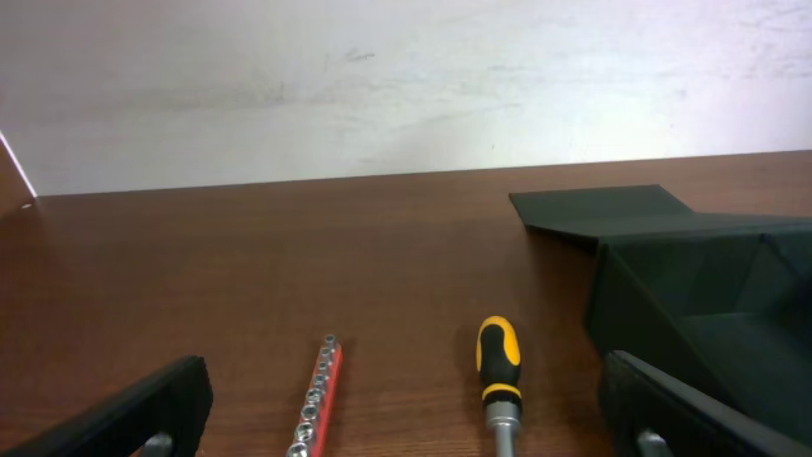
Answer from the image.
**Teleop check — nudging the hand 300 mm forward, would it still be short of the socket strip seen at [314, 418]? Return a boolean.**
false

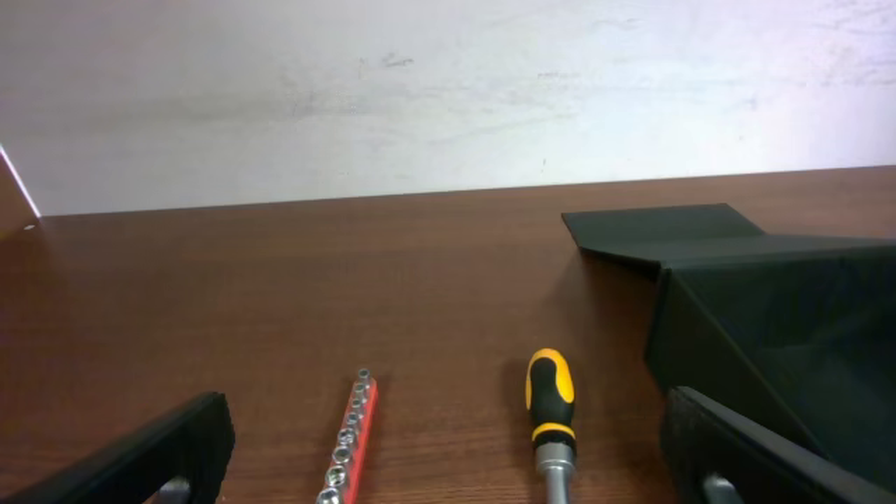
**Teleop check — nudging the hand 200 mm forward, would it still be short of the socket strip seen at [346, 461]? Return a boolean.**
false

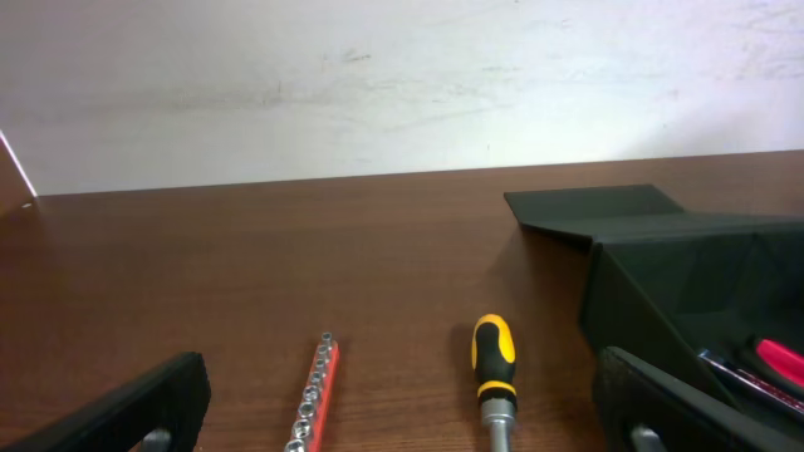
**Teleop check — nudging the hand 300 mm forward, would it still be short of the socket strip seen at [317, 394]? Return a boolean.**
false

